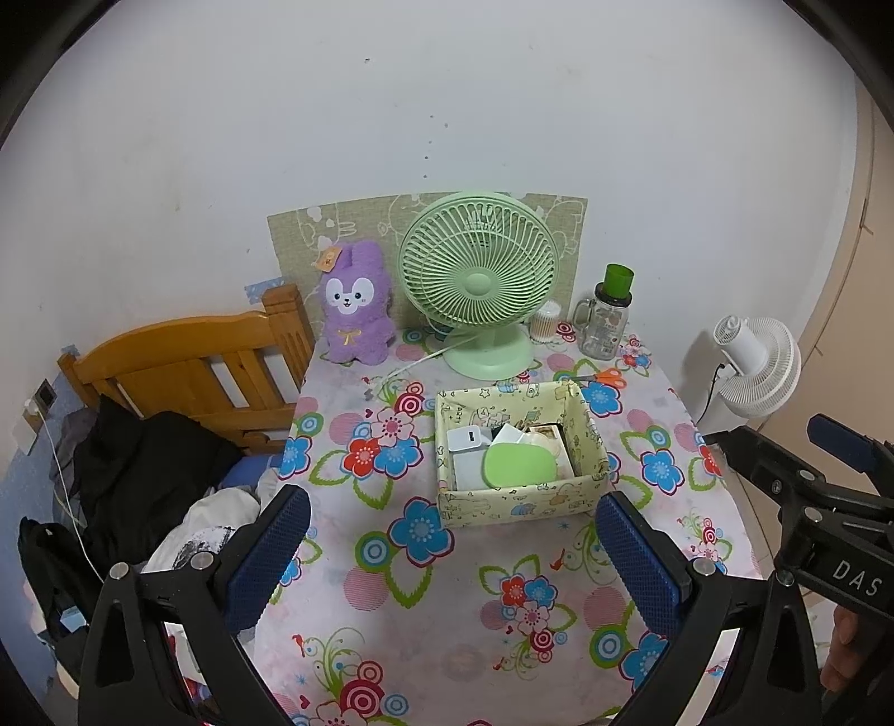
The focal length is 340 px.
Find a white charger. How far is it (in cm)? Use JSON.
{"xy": [466, 439], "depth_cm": 43.8}
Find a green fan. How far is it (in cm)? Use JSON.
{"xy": [480, 278], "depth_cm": 41.8}
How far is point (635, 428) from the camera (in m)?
0.516
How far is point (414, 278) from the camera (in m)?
0.451
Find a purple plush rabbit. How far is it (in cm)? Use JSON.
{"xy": [354, 304], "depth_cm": 57.0}
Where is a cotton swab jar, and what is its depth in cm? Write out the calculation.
Location: (546, 323)
Endpoints: (536, 341), (551, 300)
Size in pixels = √((551 − 536)² + (341 − 300)²) = 44 px
Physical size ≈ 8.8 cm
Distance from the camera = focal length × physical size ÷ size in pixels = 340 × 8.8 ÷ 44 = 68.0 cm
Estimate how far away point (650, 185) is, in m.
0.513
